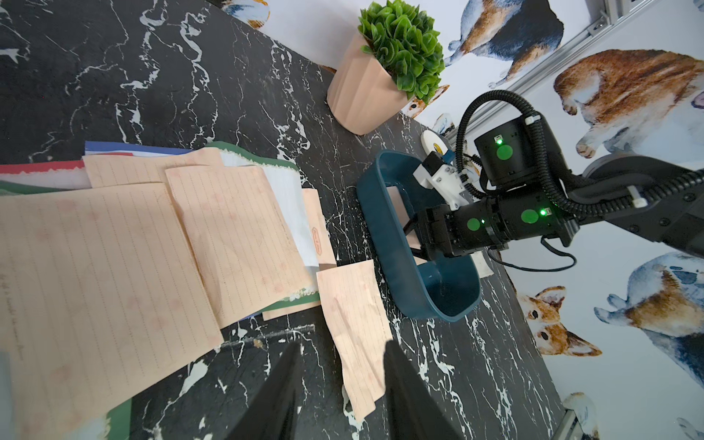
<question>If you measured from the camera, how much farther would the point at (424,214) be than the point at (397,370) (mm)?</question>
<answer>approximately 257 mm</answer>
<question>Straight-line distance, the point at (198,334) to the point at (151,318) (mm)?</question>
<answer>approximately 34 mm</answer>
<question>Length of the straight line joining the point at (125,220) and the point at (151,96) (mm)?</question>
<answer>approximately 138 mm</answer>
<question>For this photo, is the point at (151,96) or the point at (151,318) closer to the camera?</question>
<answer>the point at (151,318)</answer>
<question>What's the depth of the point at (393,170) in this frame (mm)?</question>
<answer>approximately 443 mm</answer>
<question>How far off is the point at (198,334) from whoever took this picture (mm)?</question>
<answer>approximately 187 mm</answer>
